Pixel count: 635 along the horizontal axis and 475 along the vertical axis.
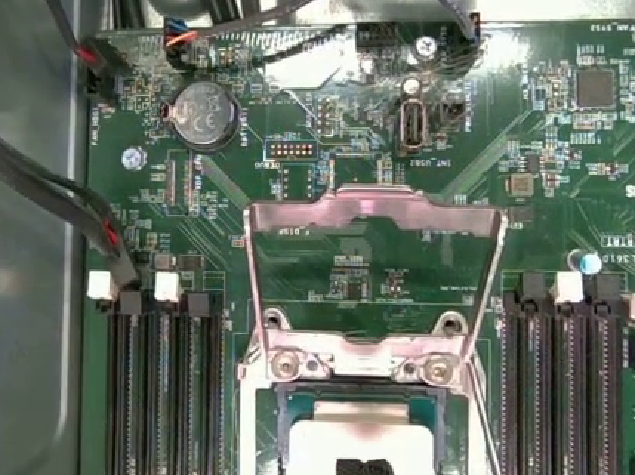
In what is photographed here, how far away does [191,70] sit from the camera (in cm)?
18.8

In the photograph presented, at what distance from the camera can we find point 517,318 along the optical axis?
0.181 m

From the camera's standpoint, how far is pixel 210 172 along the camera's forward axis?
18.9 centimetres

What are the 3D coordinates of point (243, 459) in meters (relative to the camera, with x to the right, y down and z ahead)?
(-0.023, 0.069, 0.187)

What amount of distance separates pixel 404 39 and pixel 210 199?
0.080 m

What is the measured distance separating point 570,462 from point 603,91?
0.113 meters

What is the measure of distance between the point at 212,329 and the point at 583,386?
0.112 m

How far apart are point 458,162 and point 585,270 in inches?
1.91

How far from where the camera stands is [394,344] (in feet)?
0.595

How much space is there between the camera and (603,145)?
0.601 ft

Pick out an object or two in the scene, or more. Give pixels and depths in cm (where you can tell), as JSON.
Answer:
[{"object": "green board", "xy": [583, 139], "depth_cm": 18.4}, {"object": "cpu cover", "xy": [375, 203]}, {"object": "thin lever", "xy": [483, 419], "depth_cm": 17.9}]

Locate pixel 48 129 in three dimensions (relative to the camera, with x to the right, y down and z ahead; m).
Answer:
(-0.080, -0.032, 0.169)

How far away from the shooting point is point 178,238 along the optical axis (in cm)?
18.9

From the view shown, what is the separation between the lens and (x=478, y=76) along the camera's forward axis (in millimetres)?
185

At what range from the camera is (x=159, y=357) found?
18.6 centimetres
